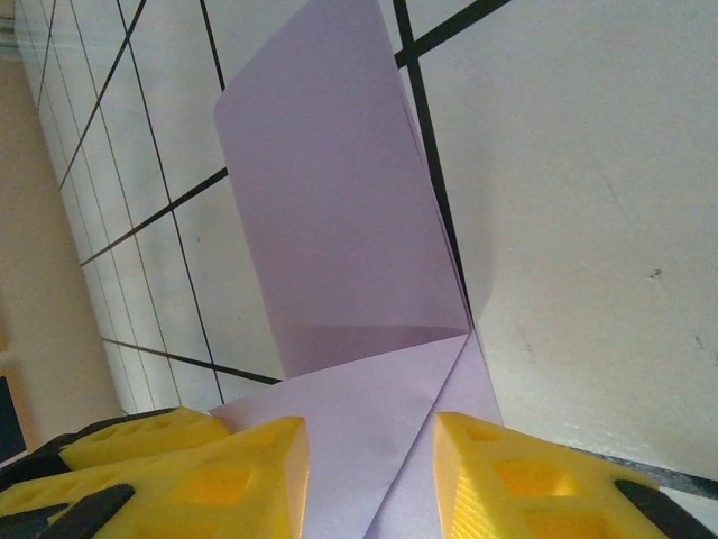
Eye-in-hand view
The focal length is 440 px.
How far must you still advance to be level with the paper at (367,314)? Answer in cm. 6 cm
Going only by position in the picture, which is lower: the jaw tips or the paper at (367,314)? the jaw tips
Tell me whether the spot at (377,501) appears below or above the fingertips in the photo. below
